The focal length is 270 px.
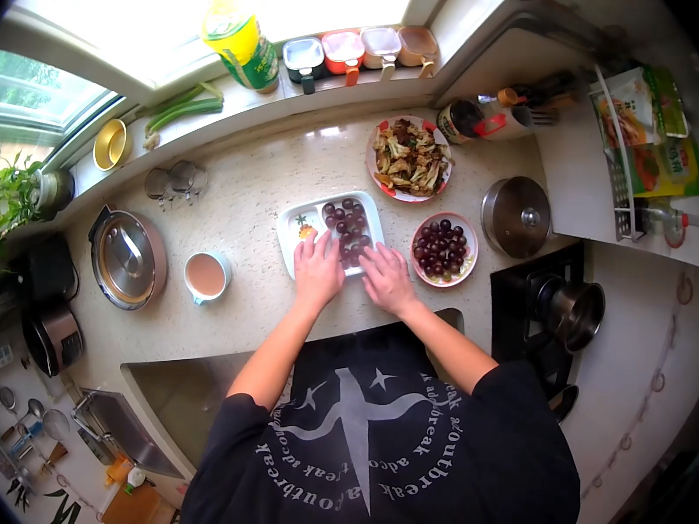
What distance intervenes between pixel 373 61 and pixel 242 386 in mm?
599

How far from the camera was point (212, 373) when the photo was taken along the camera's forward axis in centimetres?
153.8

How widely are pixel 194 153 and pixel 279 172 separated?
0.733 ft

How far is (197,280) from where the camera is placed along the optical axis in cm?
57.8

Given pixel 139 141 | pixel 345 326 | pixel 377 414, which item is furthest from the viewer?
pixel 345 326

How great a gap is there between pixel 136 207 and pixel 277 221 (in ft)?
1.463

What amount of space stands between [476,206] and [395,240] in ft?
0.803

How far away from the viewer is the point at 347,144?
1.933 feet

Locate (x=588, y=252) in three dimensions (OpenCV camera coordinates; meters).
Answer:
(0.859, -0.029, 0.678)

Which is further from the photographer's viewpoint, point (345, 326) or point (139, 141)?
point (345, 326)

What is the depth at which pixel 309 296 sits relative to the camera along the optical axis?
0.507 m

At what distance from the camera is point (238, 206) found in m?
0.606

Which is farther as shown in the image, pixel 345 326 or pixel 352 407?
pixel 345 326

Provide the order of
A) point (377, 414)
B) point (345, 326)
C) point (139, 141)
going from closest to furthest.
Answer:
point (377, 414) → point (139, 141) → point (345, 326)

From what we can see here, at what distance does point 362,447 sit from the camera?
0.818ft

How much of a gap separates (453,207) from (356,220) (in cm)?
25.8

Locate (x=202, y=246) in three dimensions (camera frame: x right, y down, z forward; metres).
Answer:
(-0.374, -0.039, 0.617)

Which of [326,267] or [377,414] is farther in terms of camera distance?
[326,267]

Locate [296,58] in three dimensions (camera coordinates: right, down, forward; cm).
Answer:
(-8.6, -35.1, 36.2)

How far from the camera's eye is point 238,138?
52.8 cm

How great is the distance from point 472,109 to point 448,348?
1.527 feet

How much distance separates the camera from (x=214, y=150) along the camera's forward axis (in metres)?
0.539

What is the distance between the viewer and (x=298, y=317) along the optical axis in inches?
18.93
